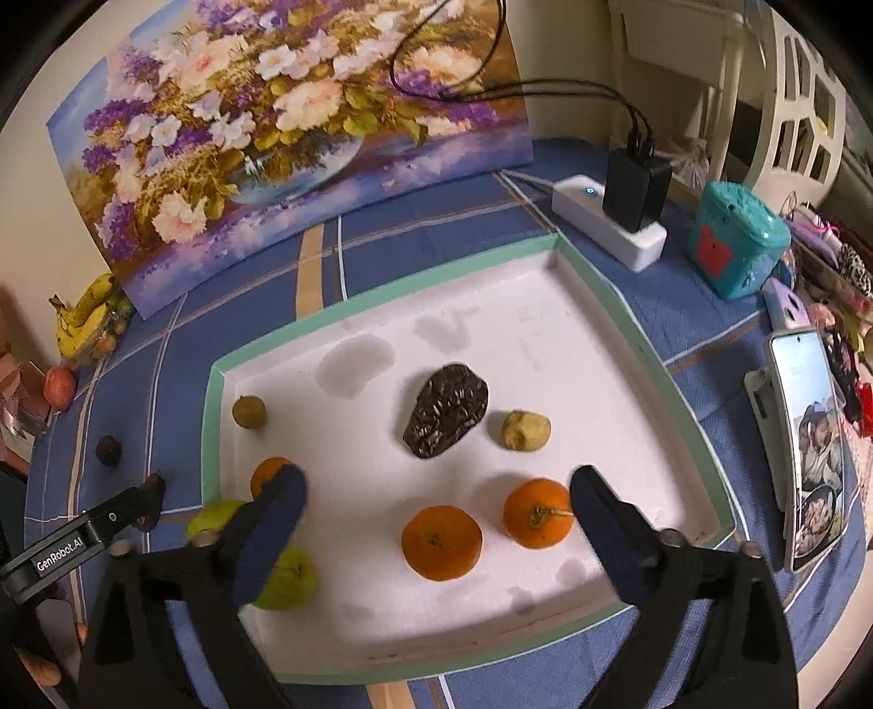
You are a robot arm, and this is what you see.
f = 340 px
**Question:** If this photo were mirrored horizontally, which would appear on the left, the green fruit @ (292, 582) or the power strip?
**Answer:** The power strip

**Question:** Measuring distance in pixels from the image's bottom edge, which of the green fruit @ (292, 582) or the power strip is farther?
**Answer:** The power strip

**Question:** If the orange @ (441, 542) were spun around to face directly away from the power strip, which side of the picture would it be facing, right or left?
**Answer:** Left

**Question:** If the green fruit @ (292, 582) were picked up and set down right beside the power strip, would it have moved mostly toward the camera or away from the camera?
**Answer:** Away from the camera

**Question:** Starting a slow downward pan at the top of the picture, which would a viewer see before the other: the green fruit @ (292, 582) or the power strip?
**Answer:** The power strip

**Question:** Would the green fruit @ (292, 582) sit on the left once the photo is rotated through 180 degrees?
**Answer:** No

